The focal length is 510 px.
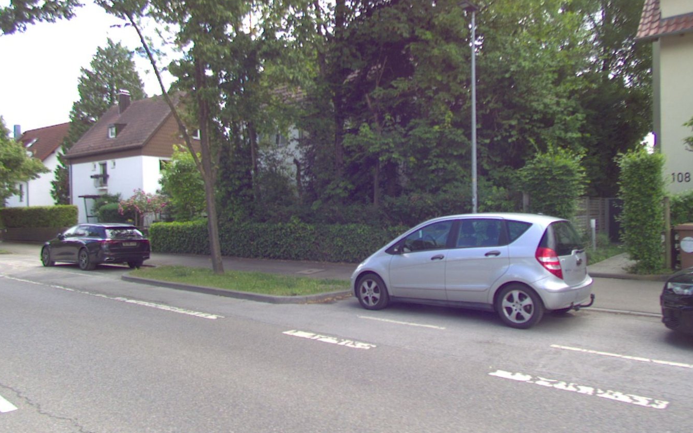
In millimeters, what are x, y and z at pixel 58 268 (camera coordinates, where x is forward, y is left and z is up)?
(17397, 9745, -1690)

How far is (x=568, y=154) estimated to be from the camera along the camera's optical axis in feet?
43.5

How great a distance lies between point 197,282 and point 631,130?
2080 cm

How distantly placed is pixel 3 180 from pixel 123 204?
7.98 meters

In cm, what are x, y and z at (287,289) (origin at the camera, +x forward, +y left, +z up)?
(1012, 116, -139)

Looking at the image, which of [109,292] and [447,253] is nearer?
[447,253]

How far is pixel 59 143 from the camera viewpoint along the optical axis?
4507 centimetres

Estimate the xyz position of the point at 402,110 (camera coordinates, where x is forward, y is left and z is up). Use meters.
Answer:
(15.01, -1.65, 3.02)

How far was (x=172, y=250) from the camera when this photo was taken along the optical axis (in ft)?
68.4

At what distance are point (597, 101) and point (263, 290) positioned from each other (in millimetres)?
12444

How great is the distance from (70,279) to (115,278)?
4.11ft

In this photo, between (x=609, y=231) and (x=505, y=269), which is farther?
(x=609, y=231)

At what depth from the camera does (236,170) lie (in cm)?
1934

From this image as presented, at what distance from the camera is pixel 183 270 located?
14.6 meters

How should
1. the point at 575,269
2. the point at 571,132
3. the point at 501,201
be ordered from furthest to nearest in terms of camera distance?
the point at 571,132, the point at 501,201, the point at 575,269

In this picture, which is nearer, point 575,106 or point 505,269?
point 505,269

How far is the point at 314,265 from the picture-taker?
1483cm

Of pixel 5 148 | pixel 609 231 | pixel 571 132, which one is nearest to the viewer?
pixel 609 231

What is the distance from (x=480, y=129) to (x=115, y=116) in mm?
35922

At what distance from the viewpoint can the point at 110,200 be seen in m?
36.4

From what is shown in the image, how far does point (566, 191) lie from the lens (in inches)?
428

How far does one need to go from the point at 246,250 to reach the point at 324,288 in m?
7.91

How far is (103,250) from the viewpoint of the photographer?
1568 cm
